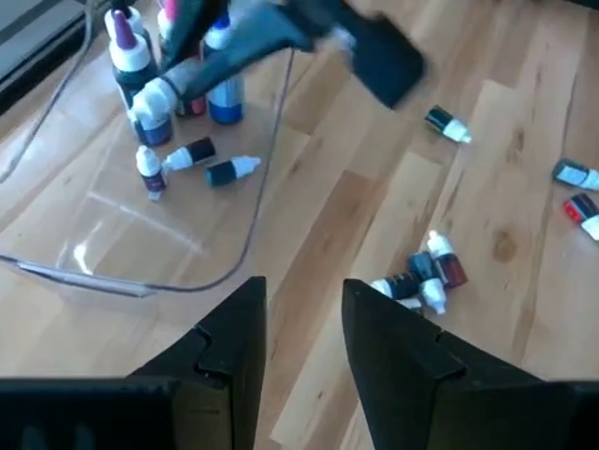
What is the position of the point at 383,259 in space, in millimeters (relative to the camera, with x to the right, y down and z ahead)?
(69, 29, 342)

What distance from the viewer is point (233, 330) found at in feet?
0.237

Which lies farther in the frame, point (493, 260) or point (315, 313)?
point (493, 260)

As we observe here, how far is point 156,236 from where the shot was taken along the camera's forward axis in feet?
1.088

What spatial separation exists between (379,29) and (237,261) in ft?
0.660

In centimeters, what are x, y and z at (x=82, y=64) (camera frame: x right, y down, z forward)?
(-23.5, -17.4, 42.2)

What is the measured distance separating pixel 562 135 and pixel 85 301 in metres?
0.480

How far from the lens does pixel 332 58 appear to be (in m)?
0.460

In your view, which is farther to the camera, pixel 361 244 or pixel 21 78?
pixel 21 78

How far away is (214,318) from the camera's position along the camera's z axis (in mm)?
78

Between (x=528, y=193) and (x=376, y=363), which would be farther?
(x=528, y=193)

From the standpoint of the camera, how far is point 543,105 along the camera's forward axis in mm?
454

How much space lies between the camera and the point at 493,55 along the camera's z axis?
19.25 inches

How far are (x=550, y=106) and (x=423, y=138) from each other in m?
0.159

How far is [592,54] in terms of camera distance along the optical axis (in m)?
0.507

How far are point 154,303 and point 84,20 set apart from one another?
1.125ft

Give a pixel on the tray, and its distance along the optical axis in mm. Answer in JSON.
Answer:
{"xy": [60, 268], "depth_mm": 309}

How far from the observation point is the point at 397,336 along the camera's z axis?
2.90 inches
